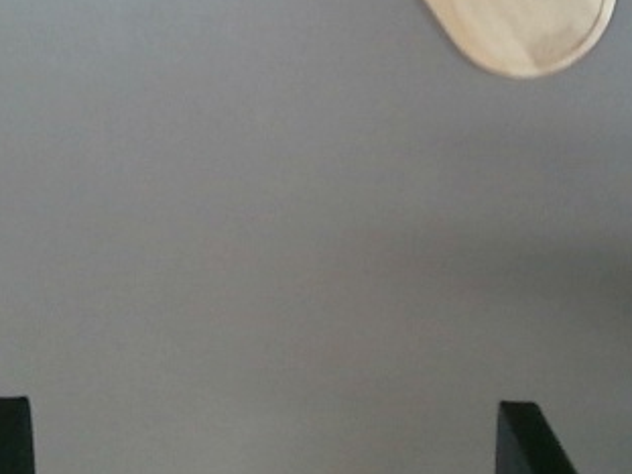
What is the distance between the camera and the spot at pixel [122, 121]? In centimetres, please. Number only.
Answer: 63.4
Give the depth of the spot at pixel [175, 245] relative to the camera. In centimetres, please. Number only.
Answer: 65.8
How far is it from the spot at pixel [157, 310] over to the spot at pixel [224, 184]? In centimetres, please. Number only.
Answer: 12.3
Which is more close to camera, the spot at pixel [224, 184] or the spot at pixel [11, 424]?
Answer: spot at pixel [11, 424]
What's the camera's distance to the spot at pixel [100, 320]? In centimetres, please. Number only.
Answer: 67.6
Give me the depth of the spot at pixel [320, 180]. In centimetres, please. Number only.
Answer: 64.2
